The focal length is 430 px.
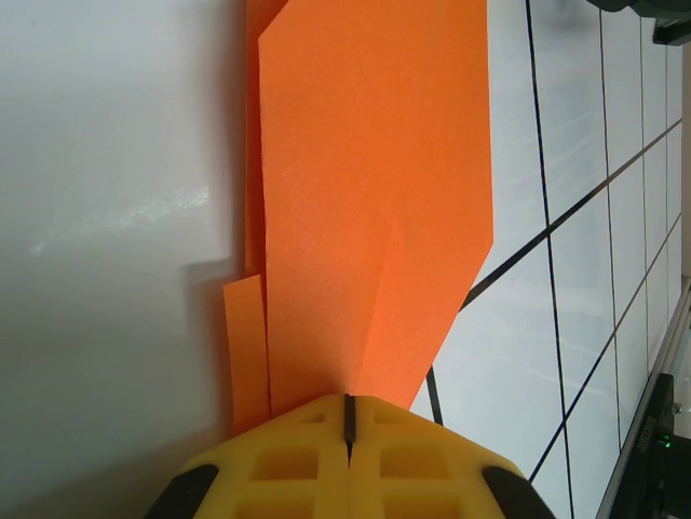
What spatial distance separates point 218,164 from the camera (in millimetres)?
75

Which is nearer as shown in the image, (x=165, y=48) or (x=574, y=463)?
(x=165, y=48)

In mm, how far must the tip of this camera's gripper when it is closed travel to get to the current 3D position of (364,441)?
23

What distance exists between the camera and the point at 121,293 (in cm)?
6.5

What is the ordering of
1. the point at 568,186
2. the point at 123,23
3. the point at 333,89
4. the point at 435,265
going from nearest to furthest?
the point at 123,23 → the point at 333,89 → the point at 435,265 → the point at 568,186

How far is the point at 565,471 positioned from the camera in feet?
0.720

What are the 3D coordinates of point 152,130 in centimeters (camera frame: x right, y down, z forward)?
(-3.0, -2.1, 6.7)

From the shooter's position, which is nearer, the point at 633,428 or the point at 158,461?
the point at 158,461

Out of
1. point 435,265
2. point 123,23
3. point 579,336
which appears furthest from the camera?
point 579,336

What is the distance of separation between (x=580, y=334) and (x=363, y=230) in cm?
18.6

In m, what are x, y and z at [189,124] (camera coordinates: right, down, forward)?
(-0.026, -0.023, 0.071)

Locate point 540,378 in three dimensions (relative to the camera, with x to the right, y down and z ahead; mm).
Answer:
(88, 52, 189)

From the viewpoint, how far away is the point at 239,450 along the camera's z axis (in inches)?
2.71

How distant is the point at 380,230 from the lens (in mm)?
100

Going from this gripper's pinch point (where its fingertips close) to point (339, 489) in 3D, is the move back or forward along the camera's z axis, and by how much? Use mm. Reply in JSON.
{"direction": "back", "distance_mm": 35}

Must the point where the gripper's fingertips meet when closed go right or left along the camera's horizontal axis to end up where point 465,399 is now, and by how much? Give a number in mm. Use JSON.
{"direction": "right", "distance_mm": 39}

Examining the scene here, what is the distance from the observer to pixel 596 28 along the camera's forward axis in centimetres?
22.4

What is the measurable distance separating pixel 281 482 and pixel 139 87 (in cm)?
6.3

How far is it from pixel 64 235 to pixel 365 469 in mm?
55

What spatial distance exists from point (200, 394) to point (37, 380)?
0.025 meters

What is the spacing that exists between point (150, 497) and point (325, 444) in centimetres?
3.0

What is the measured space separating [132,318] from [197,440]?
0.083 feet

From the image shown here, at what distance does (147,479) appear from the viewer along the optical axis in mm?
69

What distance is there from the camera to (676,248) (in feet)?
1.486

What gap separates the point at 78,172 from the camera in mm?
60

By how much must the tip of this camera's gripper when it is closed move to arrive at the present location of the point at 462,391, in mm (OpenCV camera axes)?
(38, 8, 46)

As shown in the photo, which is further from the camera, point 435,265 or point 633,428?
point 633,428
